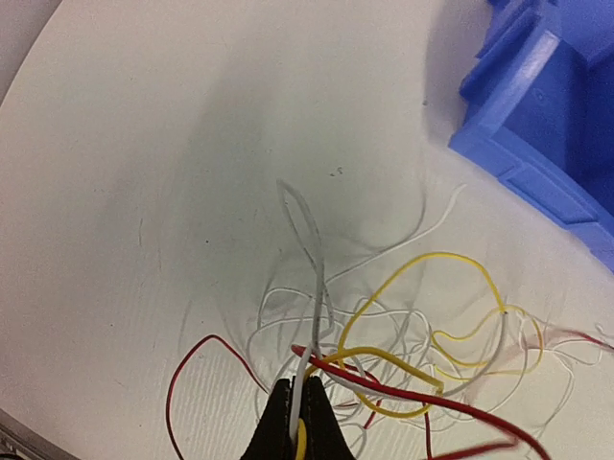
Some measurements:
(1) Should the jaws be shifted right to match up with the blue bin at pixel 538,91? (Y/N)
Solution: Y.
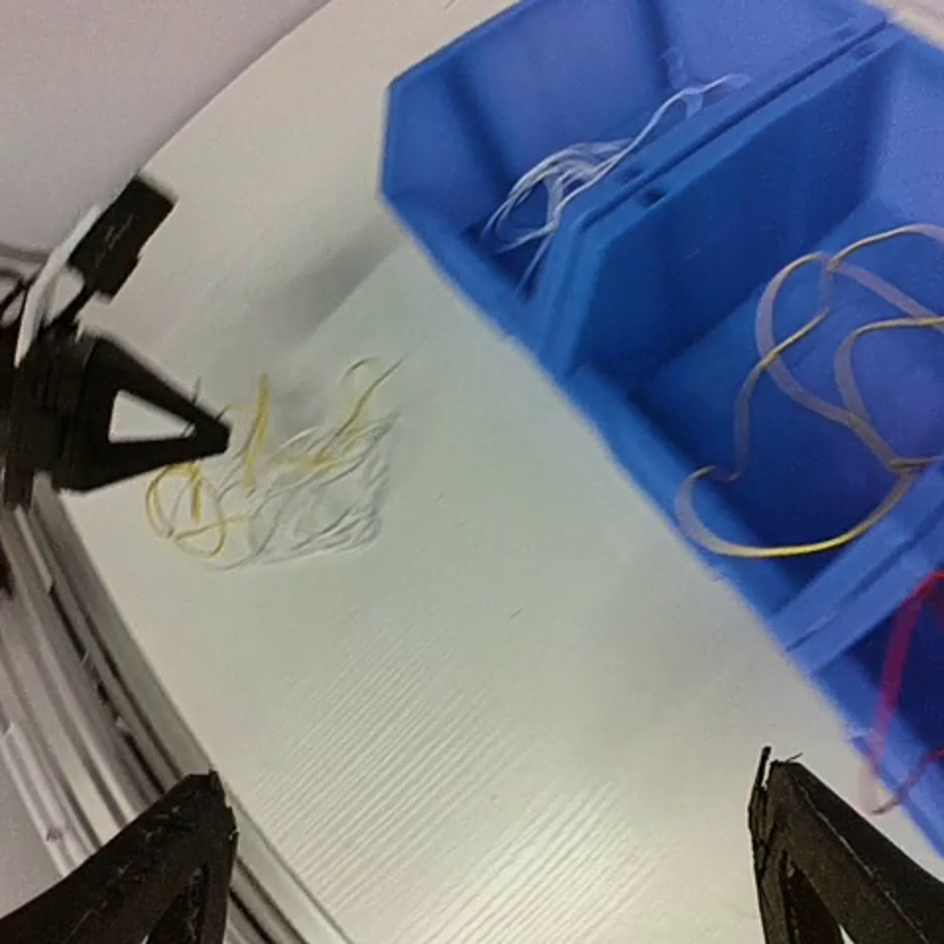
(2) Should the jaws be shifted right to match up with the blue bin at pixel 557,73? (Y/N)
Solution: Y.
